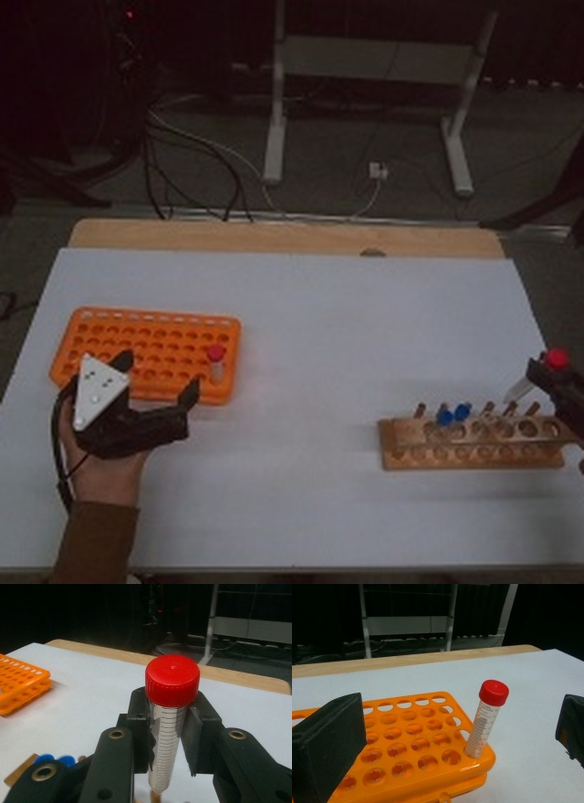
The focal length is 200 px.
Question: From the camera's viewpoint, is the orange rack at (399,748) closer in than the surface at (484,633)? Reply YES or NO.
Answer: YES

Question: What's the depth of the surface at (300,640) in this frame?
Answer: roughly 1724 mm

Question: Find the distance between the surface at (574,721) and the camera.
Answer: roughly 75 mm

